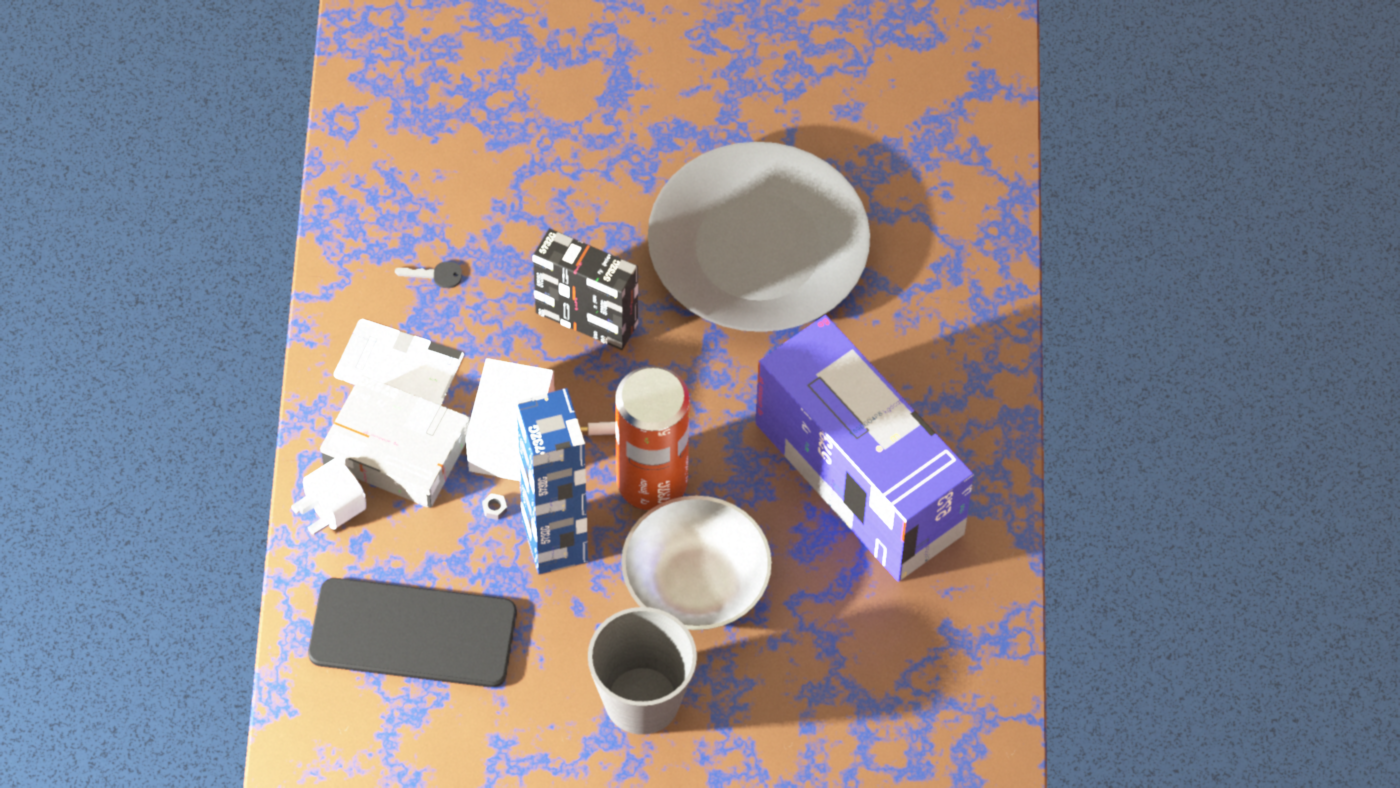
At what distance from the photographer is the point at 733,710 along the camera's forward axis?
287.7 centimetres

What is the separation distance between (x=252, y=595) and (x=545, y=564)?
98.0cm

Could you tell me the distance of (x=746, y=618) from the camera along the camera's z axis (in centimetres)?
291.3

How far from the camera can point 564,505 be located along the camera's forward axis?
2844 millimetres

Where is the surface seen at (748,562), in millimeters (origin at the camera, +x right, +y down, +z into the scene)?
(36, 124, 2923)

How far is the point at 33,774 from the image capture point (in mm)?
3745

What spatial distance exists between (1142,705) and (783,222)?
0.912 metres

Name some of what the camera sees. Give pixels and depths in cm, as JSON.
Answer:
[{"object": "key", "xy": [438, 274], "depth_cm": 304.9}, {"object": "nut", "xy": [494, 500], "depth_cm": 295.3}]

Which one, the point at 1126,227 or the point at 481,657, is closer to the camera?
the point at 481,657

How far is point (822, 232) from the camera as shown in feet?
10.072

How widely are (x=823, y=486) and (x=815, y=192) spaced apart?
26.3 centimetres

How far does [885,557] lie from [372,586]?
0.379 metres

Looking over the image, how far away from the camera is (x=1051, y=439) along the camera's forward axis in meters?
3.934

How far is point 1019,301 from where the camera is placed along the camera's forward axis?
3.048 m

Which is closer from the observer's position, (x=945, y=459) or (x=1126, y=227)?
(x=945, y=459)

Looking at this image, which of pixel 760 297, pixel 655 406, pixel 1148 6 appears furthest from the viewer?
pixel 1148 6

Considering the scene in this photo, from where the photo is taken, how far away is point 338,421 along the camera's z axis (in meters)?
2.957

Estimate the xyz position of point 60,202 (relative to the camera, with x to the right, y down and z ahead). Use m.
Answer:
(-0.655, -0.196, 4.055)
